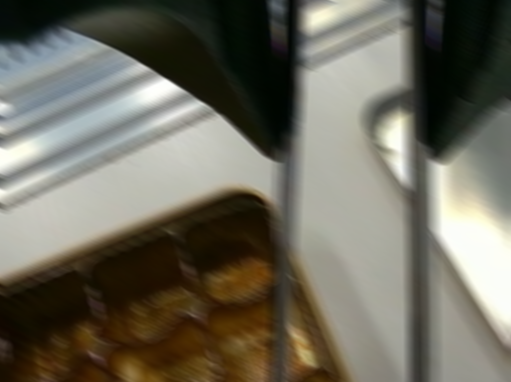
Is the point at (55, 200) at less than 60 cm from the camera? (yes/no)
yes
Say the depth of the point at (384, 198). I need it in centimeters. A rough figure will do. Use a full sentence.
From the look of it, the point at (384, 198) is 32 cm from the camera.
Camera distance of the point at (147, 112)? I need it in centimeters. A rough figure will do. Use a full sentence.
From the look of it, the point at (147, 112) is 38 cm from the camera.
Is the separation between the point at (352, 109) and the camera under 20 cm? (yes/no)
no
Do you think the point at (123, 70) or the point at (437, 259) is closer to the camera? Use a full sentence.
Depth-wise, of the point at (123, 70) and the point at (437, 259), the nearer is the point at (437, 259).
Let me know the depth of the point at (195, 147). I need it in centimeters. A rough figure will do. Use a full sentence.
The point at (195, 147) appears at a camera distance of 36 cm.
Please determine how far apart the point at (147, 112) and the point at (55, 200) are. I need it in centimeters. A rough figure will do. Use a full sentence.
The segment joining the point at (147, 112) and the point at (55, 200) has a length of 8 cm.
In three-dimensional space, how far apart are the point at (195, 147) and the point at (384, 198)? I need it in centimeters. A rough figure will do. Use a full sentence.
The estimated distance from the point at (384, 198) to the point at (195, 147) is 12 cm.
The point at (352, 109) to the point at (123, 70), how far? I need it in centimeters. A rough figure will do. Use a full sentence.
The point at (352, 109) and the point at (123, 70) are 15 cm apart.
